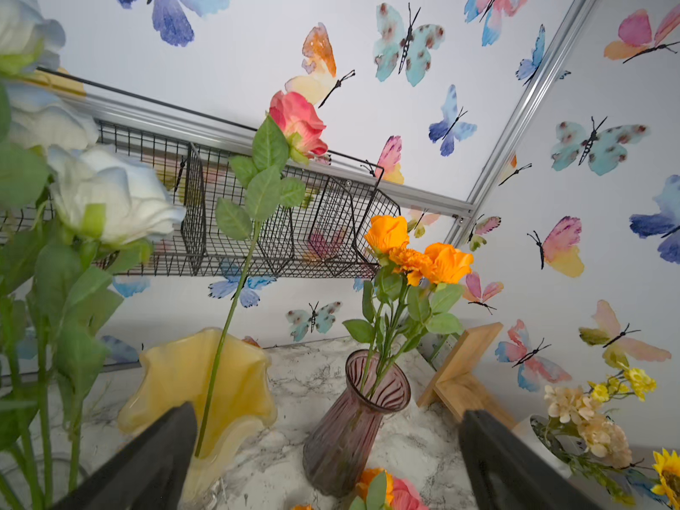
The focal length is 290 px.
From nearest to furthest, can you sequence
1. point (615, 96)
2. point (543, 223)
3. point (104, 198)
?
point (104, 198), point (615, 96), point (543, 223)

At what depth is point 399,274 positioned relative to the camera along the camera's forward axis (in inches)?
16.42

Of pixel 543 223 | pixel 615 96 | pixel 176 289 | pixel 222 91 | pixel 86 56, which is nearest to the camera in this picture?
pixel 86 56

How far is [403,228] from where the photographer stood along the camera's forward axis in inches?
16.94

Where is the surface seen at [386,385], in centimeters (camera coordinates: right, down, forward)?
(6.6, 17.6, 41.1)

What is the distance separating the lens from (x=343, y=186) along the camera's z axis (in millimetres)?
541

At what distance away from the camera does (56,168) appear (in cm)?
15.5

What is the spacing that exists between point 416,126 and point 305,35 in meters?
0.278

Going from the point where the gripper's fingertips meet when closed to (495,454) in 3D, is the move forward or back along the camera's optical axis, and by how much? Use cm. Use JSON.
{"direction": "back", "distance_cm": 1.9}

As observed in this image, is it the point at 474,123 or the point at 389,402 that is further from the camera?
the point at 474,123

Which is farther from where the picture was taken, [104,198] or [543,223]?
[543,223]

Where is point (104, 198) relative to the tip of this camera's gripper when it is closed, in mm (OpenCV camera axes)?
(-140, -85, 75)

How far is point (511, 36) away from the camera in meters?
0.592

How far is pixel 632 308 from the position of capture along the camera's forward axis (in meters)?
0.573

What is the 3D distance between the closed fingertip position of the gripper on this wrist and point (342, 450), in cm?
37.7

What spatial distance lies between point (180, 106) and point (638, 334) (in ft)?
2.828

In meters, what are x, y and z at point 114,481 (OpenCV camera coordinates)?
(-0.052, 0.049, 0.062)

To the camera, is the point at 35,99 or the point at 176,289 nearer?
the point at 35,99

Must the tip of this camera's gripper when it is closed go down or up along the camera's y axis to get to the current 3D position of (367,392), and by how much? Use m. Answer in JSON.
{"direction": "down", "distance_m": 0.136}

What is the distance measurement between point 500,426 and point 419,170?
24.93 inches

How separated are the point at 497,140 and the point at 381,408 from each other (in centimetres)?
67.1

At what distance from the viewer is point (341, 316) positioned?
75.2cm

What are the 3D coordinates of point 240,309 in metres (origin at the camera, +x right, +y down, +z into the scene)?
(-0.208, 0.107, 0.583)

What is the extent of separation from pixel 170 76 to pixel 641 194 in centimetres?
80.9

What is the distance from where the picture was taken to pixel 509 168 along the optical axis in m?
0.754

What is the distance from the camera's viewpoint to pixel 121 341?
0.491 m

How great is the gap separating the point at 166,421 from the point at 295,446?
1.620ft
